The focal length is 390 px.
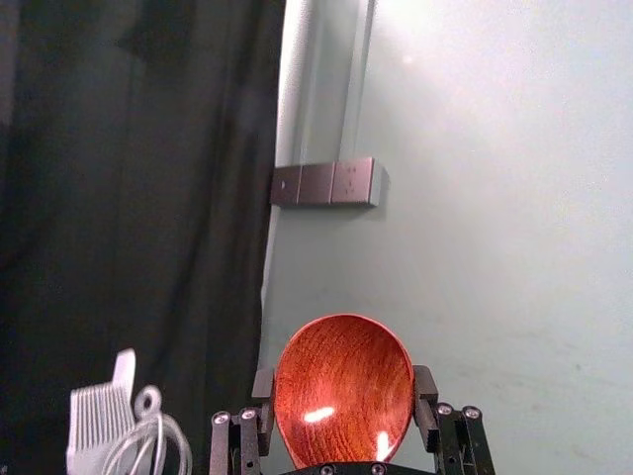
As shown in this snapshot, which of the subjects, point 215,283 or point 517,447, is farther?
point 215,283

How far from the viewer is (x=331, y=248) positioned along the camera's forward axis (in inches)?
32.05

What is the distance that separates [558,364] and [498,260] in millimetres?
168

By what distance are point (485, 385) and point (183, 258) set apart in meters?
0.615

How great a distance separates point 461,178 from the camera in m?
0.668

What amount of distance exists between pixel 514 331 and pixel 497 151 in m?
0.287

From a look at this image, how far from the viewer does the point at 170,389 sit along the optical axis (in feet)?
2.694

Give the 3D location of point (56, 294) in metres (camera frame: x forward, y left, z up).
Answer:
(0.691, 0.464, -0.100)

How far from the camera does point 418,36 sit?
2.461 ft

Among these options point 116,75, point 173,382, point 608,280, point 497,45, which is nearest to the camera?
point 608,280

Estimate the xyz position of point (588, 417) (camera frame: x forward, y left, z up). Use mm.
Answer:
(519, -367, -240)

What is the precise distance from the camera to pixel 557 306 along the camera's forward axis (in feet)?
1.831

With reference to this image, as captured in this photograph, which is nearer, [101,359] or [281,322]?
[101,359]

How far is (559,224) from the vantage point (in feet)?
1.871

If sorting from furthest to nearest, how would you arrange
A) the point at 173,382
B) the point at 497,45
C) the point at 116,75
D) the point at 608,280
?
the point at 173,382
the point at 116,75
the point at 497,45
the point at 608,280

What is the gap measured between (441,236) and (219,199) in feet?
1.564

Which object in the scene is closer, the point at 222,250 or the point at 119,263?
the point at 119,263

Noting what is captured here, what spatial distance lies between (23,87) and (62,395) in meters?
0.540

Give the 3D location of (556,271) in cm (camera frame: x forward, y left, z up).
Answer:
(56.5, -35.1, -4.9)

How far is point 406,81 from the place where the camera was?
757 millimetres

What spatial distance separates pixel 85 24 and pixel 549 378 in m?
0.963

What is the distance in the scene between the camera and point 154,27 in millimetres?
777

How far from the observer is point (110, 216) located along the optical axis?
73.6 cm
